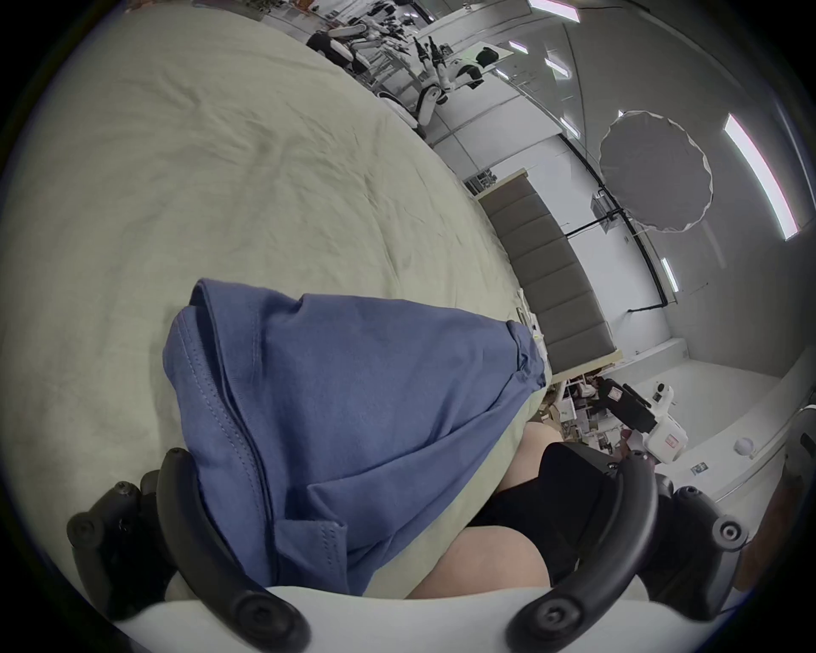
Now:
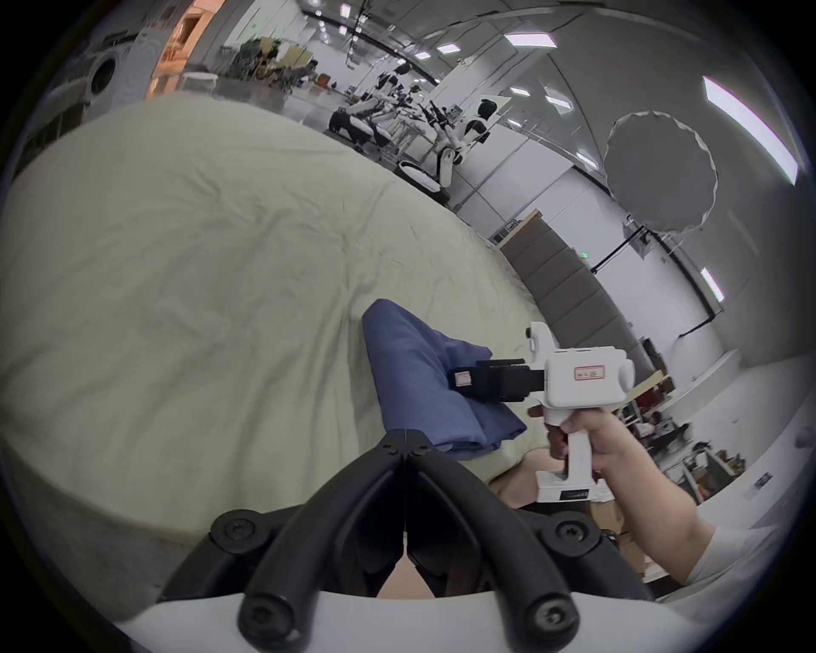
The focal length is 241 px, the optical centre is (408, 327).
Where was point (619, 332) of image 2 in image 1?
[589, 307]
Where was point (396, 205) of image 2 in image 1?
[399, 143]
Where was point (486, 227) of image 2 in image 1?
[457, 172]
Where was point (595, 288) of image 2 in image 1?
[571, 260]
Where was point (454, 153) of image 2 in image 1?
[440, 92]
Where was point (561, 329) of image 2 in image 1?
[533, 292]
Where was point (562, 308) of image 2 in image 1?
[535, 271]
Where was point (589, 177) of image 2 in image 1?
[568, 143]
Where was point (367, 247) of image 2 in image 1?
[392, 198]
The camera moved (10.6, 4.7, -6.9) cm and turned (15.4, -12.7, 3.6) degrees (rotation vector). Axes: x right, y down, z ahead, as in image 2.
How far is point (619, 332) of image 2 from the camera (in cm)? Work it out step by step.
In image 1: (589, 307)
Lens distortion: too large to triangulate
Depth by eye ≈ 81.5 cm
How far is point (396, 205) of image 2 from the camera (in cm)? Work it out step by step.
In image 1: (399, 143)
Lens distortion: too large to triangulate
Depth by eye ≈ 63.4 cm
